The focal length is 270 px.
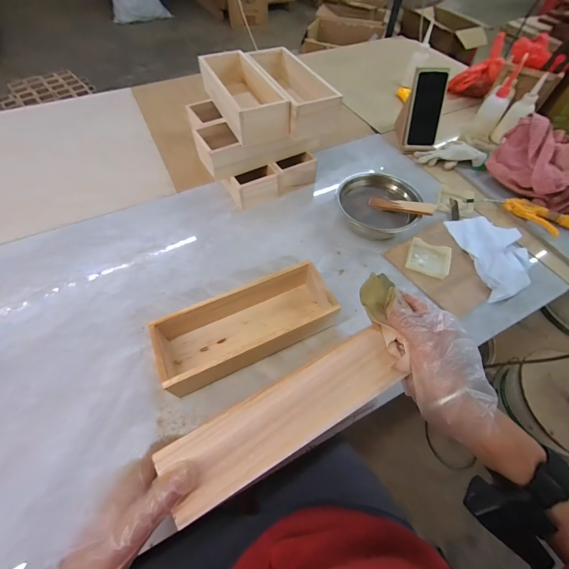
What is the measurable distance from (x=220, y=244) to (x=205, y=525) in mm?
477

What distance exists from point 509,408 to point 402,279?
794 mm

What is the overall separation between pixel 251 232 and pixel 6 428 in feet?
1.628

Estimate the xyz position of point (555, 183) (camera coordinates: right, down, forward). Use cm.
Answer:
(58.3, -21.8, 57.7)

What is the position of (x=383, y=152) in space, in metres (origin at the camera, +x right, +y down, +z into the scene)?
(0.277, -0.371, 0.753)

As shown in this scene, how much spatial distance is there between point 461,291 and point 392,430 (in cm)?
81.7

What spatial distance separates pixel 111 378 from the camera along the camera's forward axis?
0.415 meters

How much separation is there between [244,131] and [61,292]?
45.3 centimetres

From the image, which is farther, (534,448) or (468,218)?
(468,218)

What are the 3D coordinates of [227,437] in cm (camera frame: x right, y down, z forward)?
(-5.5, 14.7, 25.7)

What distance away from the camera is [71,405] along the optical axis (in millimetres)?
394

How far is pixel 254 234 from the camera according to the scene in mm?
580

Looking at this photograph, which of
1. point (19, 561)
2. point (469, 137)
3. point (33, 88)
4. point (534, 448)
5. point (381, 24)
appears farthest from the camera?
point (381, 24)

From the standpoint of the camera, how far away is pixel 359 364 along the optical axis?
0.294m

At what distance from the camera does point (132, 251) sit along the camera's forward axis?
0.545 metres

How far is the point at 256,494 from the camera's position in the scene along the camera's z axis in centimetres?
42.4

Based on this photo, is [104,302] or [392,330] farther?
[104,302]

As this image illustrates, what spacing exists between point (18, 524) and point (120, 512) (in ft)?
0.762

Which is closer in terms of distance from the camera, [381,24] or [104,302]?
[104,302]

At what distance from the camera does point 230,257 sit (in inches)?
21.70

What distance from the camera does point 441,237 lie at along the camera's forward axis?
22.68 inches

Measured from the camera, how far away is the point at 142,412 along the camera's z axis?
39.2 cm

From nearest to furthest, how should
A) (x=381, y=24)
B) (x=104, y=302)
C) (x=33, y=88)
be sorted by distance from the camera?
(x=104, y=302)
(x=33, y=88)
(x=381, y=24)
